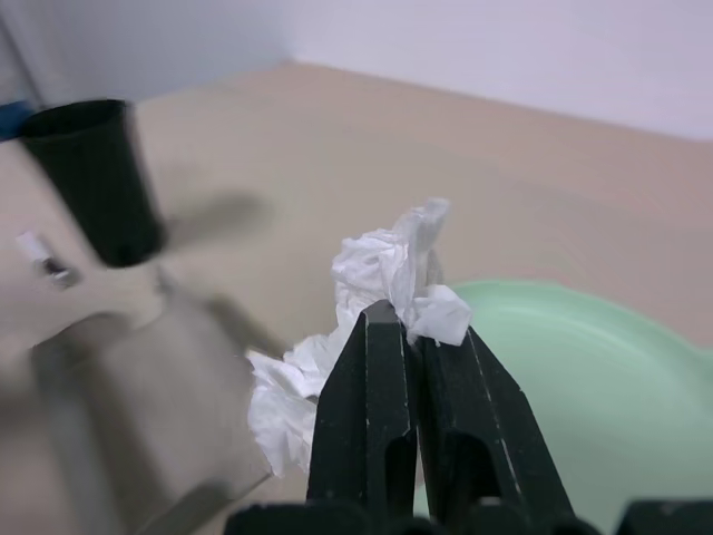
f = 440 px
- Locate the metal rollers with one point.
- no metal rollers in view
- Estimate how far the surface at [704, 225] lies from the surface at [699, 337] in the physical scene. Roughly is fine. Say it as you would aloud.
- fourteen centimetres
- Does the surface at [125, 408] sit beyond the 40 centimetres mark from the camera? Return a boolean.
- false
- does the camera sit more than 4.9 centimetres from the crumpled white tissue
Return a boolean.
- true
